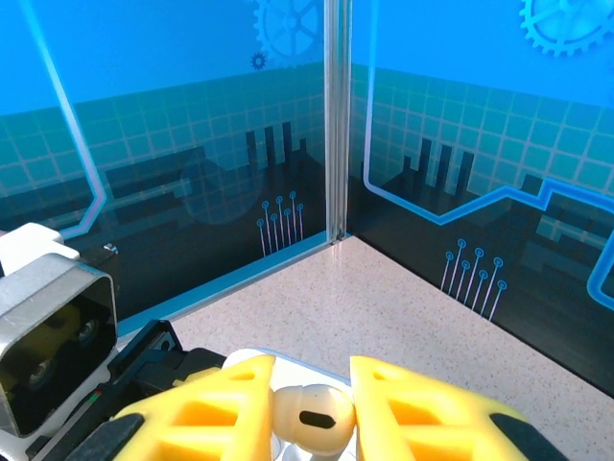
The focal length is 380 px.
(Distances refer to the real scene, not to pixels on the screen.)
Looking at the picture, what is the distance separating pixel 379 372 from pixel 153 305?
2.583 feet

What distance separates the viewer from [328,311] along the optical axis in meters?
0.738

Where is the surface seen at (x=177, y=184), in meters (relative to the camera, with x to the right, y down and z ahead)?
(-0.245, -0.092, 0.699)

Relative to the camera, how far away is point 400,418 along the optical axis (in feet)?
0.234

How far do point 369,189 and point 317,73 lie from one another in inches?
10.83

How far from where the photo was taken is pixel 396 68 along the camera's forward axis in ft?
2.264

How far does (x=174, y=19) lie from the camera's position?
0.581 meters

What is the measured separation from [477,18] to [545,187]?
0.878 feet

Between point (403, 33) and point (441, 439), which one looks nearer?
point (441, 439)

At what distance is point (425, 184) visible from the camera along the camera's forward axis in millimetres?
729

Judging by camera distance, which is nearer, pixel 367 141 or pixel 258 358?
pixel 258 358

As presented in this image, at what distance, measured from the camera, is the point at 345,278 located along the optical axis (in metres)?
0.821

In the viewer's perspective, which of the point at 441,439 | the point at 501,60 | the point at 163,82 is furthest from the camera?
the point at 163,82

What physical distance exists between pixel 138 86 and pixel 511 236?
65.2 cm

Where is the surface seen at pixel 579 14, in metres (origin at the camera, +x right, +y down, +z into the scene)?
(0.328, -0.265, 0.449)

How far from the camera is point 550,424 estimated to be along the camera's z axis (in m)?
0.535

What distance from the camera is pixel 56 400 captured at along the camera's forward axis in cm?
11.8
